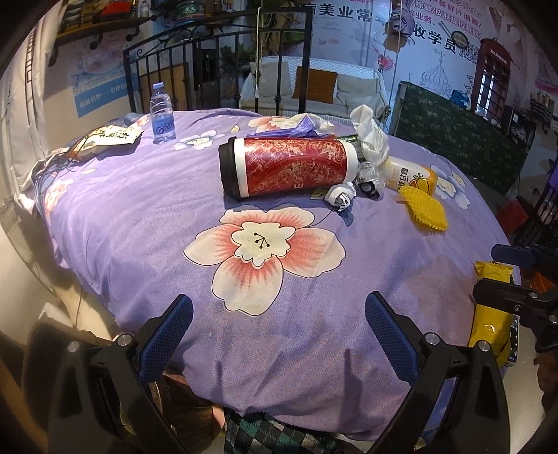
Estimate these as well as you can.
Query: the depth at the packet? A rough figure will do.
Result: 43 cm or so.
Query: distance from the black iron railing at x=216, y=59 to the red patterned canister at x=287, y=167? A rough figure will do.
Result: About 173 cm.
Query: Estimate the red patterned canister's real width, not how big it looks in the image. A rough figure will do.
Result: It measures about 7 cm.
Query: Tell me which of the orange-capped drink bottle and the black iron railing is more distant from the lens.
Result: The black iron railing is more distant.
